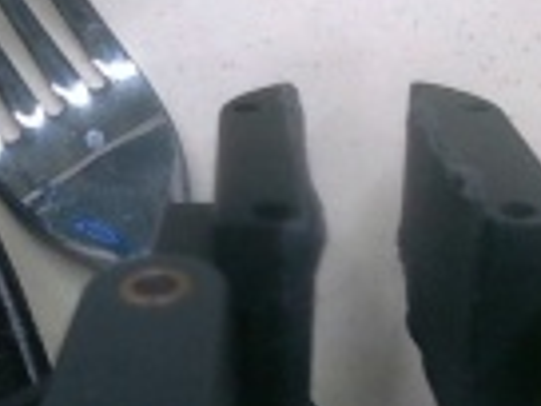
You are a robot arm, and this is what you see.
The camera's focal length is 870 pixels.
### From the fork @ 49,125, how far is point 447,404, in cm? Roughly is fine. Leave out the unit.
6

### At what distance from the camera does the fork @ 49,125 appear, in cm? Roughly is fine. Leave out the unit.
12

### How far into the scene is point 487,368, counting from the camera, in cm? Roughly is fine. Leave out the unit.
8

### camera to point 344,85 distance pls
Use cm. Roughly is fine. Leave out the unit.
12

### Distance from camera: which is greater, point 248,280 or point 284,57?
point 284,57

### what's the real distance point 344,85 to point 531,125
Use cm. Roughly is fine. Leave out the unit.
3

### Not the pixel distance, the real one: how far is point 455,45 from point 248,280, in cm? Roughly is fine. Leave out the unit.
6

